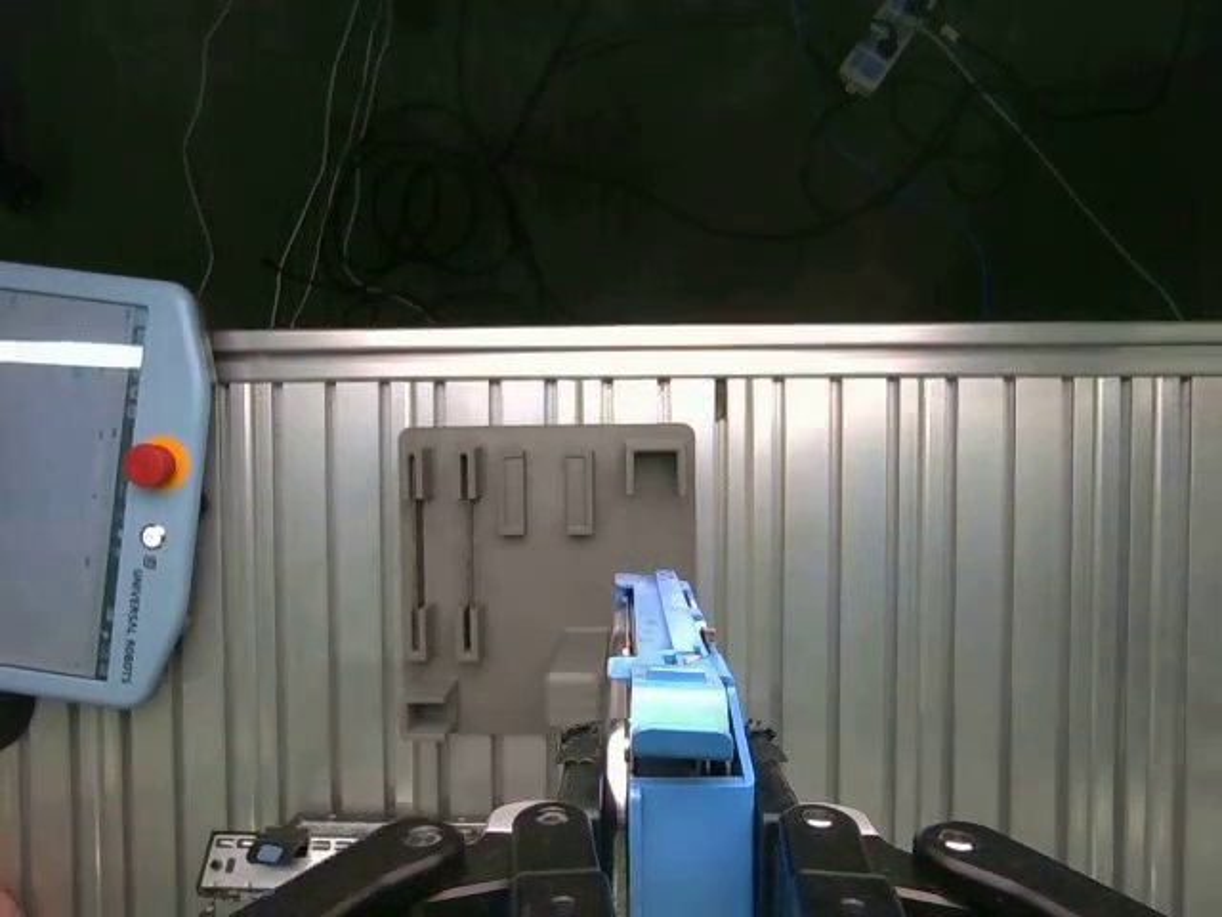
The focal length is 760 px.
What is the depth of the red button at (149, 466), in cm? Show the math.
Real size: about 3.0 cm
Edges: (125, 466), (174, 466)
Size in pixels = 174 - 125 = 49 px
Distance = focal length * real size / size in pixels = 760 * 3.0 / 49 = 46.5 cm
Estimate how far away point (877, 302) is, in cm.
134.0
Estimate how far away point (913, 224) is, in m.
1.330
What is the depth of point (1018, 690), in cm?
52.3
